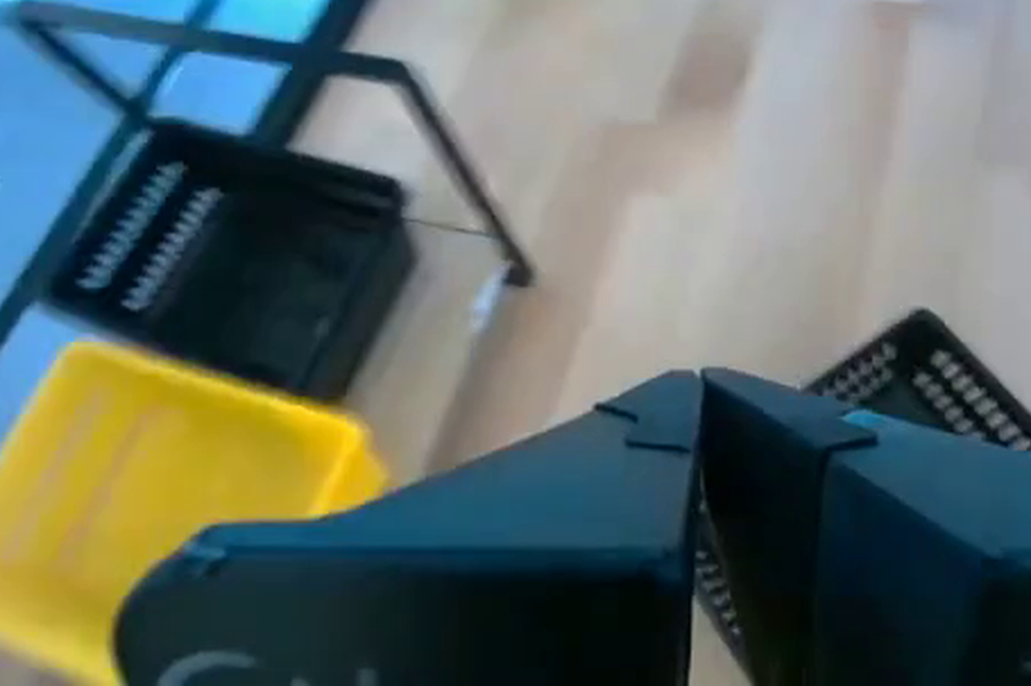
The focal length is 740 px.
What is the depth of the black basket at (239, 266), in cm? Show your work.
True size: about 15.1 cm
Edge pixels: (101, 210), (393, 301)
Apparent size = sqrt((393 - 101)^2 + (301 - 210)^2) = 306 px
Depth = focal length * true size / apparent size = 740 * 15.1 / 306 = 36.5 cm
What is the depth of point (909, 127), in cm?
43.1
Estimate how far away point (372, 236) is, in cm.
33.9
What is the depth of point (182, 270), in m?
0.388
